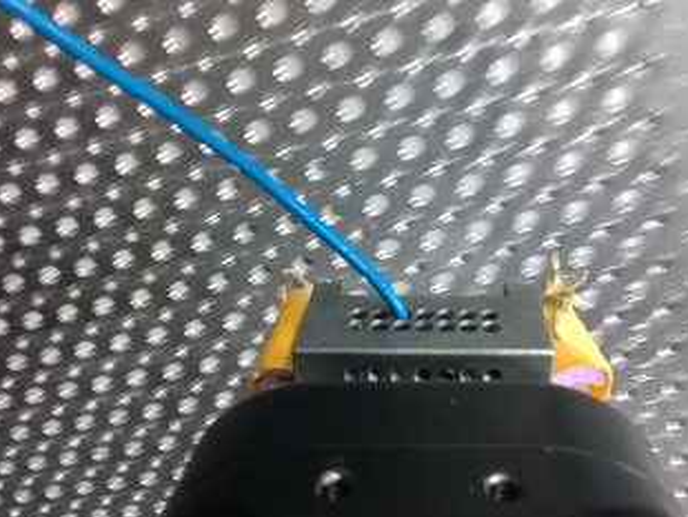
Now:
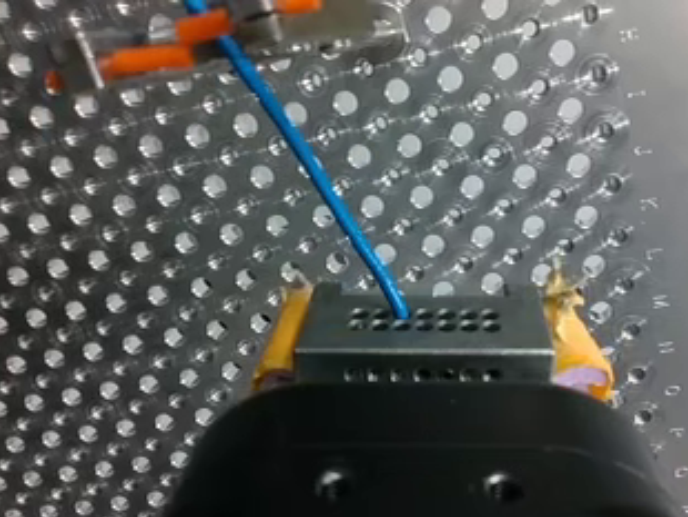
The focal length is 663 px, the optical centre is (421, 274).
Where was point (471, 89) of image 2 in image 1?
out of view
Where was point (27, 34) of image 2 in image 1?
out of view
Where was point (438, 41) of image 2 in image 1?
out of view
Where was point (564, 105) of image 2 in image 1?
out of view
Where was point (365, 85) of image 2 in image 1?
out of view
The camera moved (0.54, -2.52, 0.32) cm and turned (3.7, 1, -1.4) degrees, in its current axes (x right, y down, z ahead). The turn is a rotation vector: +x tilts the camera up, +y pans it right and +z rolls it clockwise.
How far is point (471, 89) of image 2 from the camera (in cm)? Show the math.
In image 1: out of view, so can't triangulate
Depth by eye ≈ 24.3 cm
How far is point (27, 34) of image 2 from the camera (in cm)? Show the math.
In image 1: out of view, so can't triangulate
Depth by eye ≈ 25.3 cm
